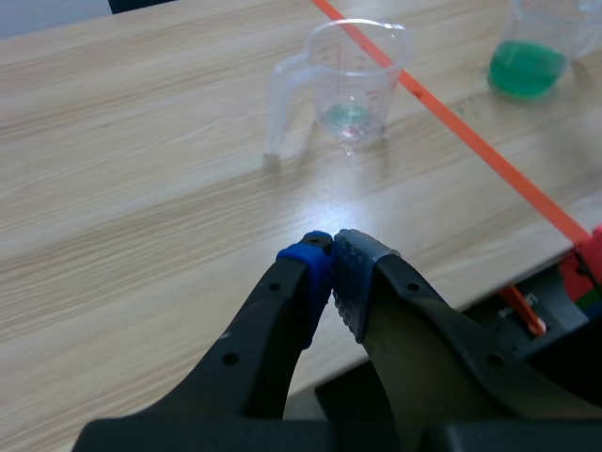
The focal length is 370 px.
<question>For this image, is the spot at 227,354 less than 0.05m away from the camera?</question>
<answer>no</answer>
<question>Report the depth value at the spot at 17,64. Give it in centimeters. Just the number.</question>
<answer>46.2</answer>
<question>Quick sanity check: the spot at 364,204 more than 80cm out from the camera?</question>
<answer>no</answer>
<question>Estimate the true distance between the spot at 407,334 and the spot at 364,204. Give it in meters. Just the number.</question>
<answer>0.249</answer>
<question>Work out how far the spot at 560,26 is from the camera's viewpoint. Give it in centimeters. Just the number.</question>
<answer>35.6</answer>
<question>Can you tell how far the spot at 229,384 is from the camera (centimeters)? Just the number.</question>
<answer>6.2</answer>
